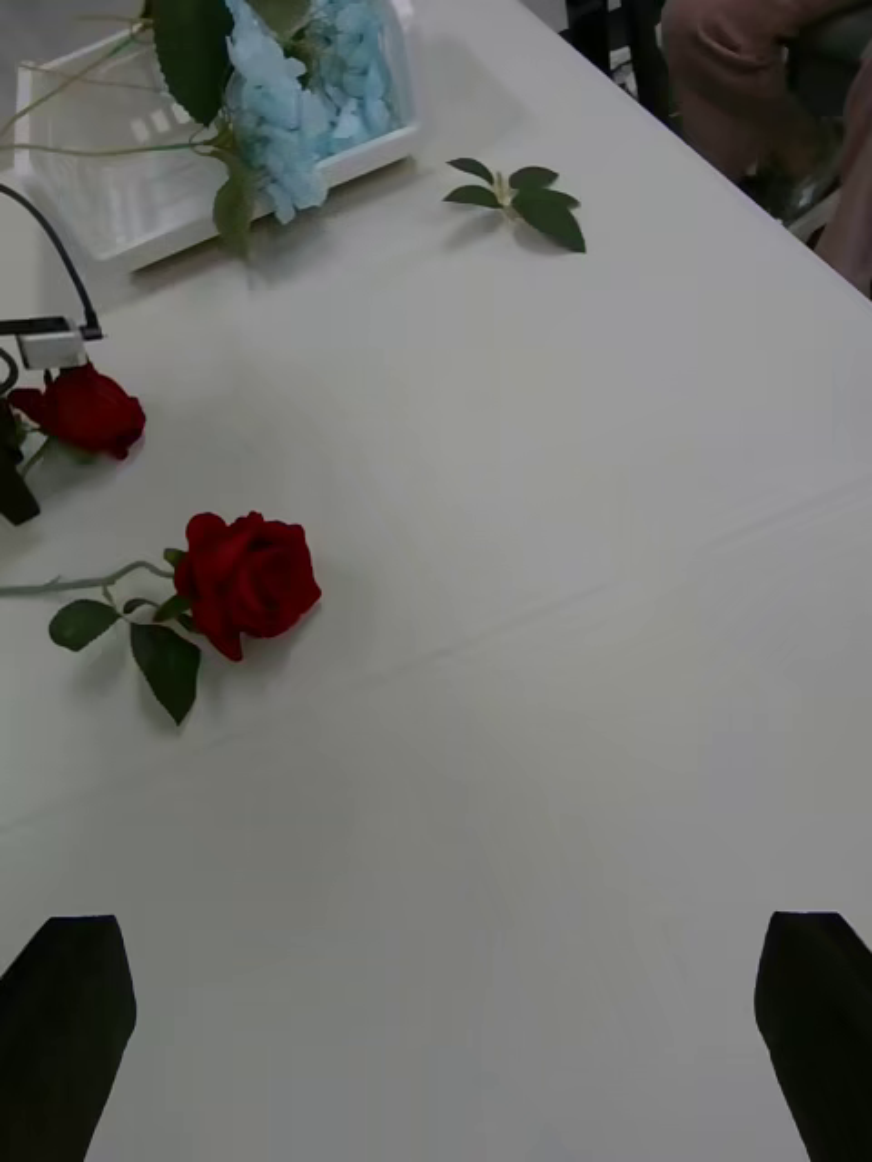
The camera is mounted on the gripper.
Measure the red flower seen at (x=253, y=574) to the stem seen at (x=109, y=578), straight line. [cm] Digits only. Answer: 15.8
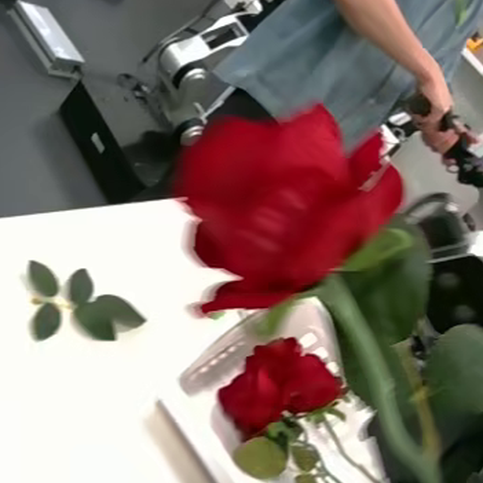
Measure the red flower seen at (x=275, y=379) to the small leaf sprig seen at (x=103, y=317), straight line. [cm] Digits only. Answer: 21.1
